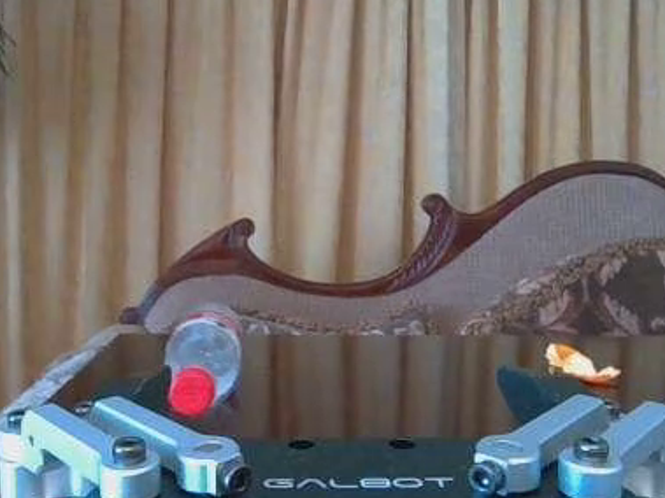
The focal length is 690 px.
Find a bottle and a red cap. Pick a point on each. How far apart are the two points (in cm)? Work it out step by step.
Bottle: pixel (202, 346), depth ≈ 56.4 cm
Red cap: pixel (195, 386), depth ≈ 49.1 cm
Difference in the image plane ≈ 1.6 cm
Depth difference = 56.4 − 49.1 = 7.3 cm
Straight-line distance = √(difference in the image plane² + depth difference²) = √(1.6² + 7.3²) = 7.5 cm
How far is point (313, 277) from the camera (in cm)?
252.8
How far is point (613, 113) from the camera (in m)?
2.599
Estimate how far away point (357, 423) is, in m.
0.521
